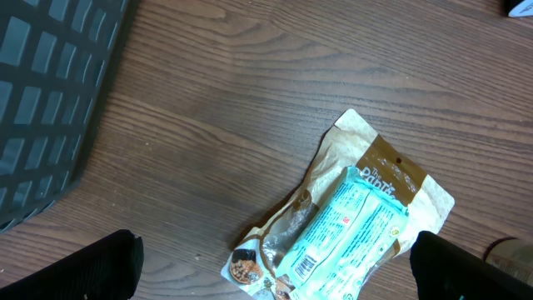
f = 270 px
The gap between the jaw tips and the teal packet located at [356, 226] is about 182mm.
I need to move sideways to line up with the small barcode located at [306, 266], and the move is 37mm to the right.
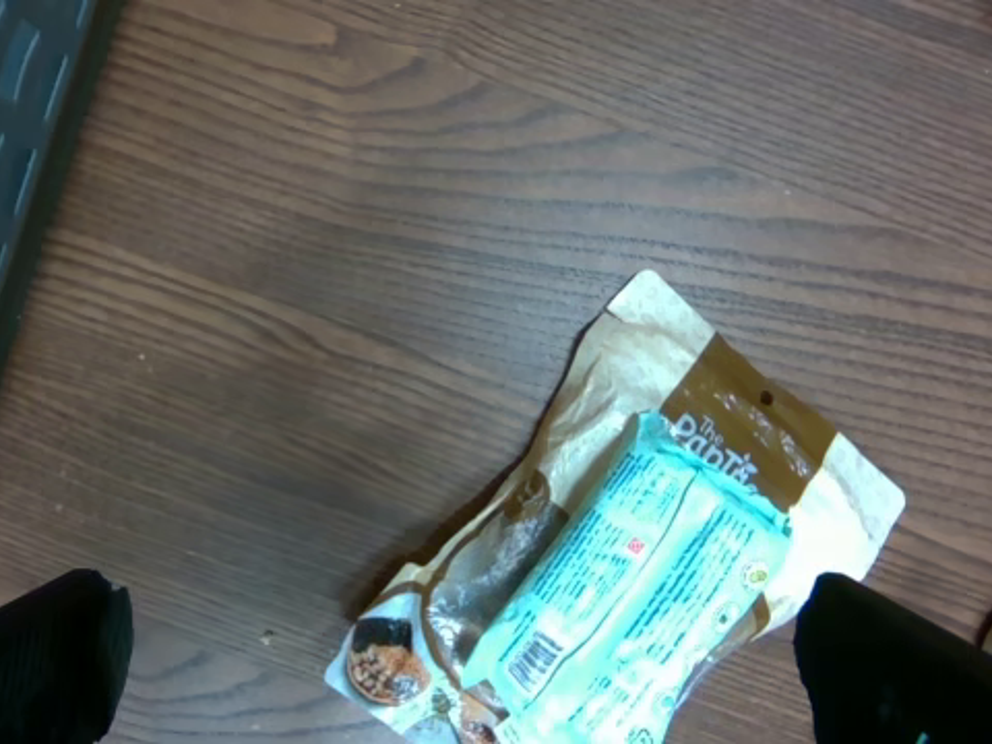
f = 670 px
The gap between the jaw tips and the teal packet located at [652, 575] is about 181mm.
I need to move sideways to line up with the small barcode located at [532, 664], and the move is 36mm to the right.
